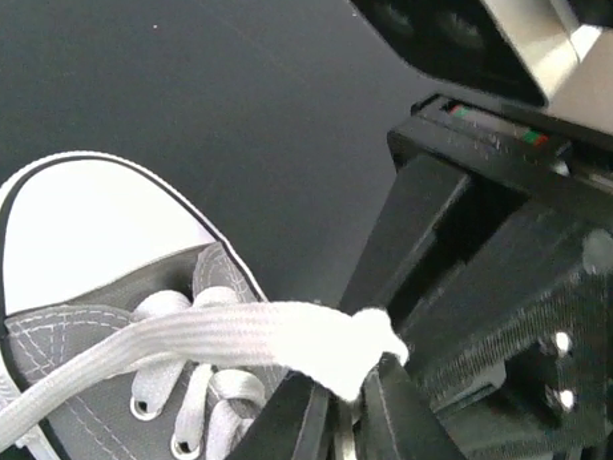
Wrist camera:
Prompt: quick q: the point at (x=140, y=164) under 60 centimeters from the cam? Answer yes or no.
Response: yes

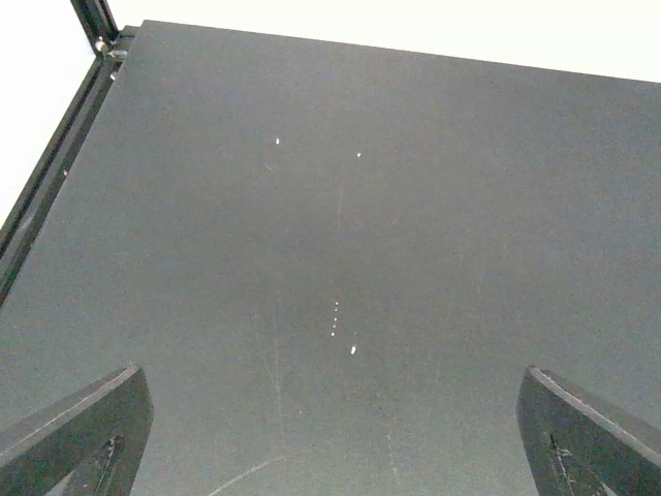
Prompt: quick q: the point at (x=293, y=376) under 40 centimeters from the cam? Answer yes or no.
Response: yes

